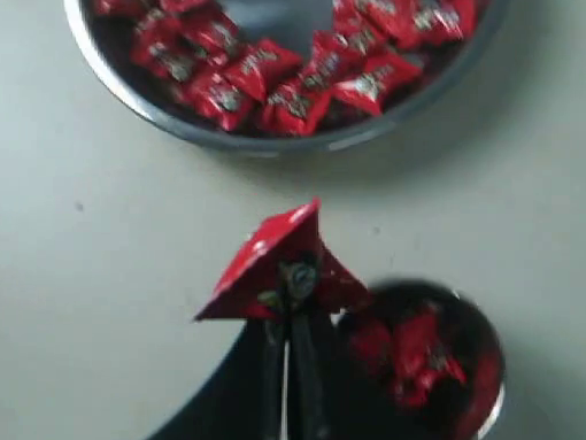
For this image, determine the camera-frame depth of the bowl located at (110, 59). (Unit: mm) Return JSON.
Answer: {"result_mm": 286}
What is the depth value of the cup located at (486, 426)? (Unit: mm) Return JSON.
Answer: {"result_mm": 202}
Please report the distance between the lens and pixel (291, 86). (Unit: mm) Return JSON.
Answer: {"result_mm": 293}
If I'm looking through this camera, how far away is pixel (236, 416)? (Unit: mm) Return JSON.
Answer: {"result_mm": 76}
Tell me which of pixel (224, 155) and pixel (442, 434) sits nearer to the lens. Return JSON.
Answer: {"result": "pixel (442, 434)"}
